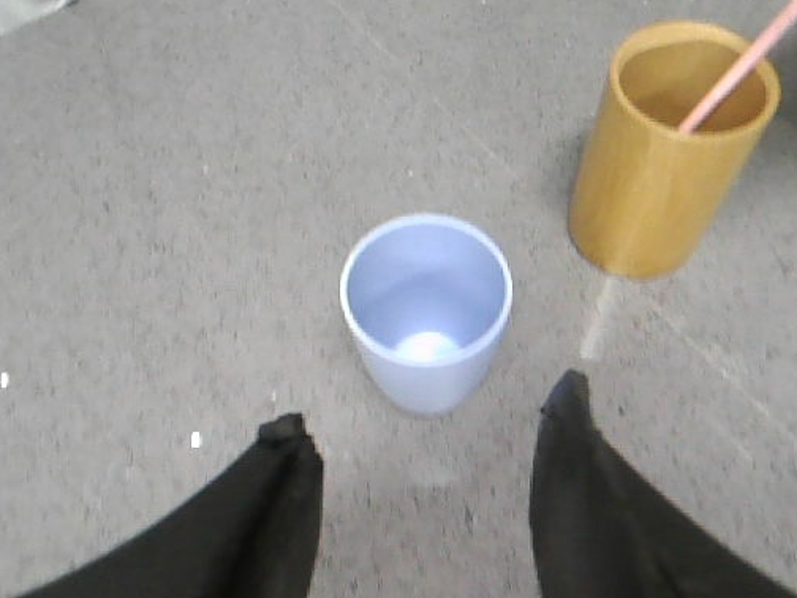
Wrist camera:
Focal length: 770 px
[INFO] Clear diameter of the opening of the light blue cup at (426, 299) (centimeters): 7.1 centimeters
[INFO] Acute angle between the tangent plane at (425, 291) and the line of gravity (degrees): 2 deg
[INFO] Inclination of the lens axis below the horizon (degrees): 61 deg
